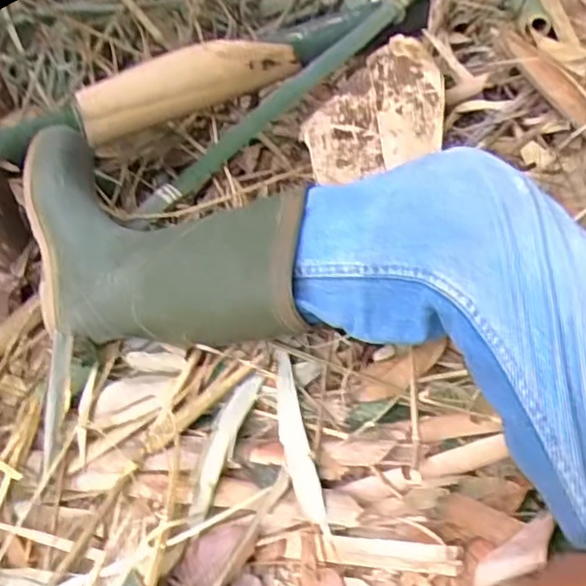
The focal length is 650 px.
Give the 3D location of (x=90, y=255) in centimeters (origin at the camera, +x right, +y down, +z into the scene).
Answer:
(-21.0, -3.8, 67.4)

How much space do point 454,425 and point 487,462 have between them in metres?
0.041

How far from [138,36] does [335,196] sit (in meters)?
0.454

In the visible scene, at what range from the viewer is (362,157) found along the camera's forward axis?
0.738 m

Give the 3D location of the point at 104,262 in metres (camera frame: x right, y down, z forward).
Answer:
(-0.191, -0.031, 0.663)

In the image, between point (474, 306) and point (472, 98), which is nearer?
point (474, 306)

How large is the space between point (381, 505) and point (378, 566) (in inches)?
1.82

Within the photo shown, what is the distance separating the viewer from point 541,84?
738 millimetres

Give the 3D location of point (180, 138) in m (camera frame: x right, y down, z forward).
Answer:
(-0.161, -0.221, 0.933)

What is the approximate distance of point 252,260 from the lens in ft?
1.866

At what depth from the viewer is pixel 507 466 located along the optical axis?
20.95 inches

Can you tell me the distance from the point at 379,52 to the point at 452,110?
0.119m

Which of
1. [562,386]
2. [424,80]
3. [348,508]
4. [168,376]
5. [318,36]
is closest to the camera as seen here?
[562,386]

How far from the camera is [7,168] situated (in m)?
0.723

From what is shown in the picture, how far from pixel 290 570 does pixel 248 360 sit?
0.651 ft

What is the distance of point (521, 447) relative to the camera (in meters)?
0.462

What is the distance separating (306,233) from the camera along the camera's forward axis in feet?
1.884

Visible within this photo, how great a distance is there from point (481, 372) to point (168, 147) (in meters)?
0.623

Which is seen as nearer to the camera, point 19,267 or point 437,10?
point 19,267

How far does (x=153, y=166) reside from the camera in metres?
0.973

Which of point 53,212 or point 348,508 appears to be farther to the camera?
point 53,212

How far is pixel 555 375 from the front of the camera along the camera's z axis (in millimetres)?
447

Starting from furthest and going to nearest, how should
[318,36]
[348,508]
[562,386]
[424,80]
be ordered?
[318,36]
[424,80]
[348,508]
[562,386]
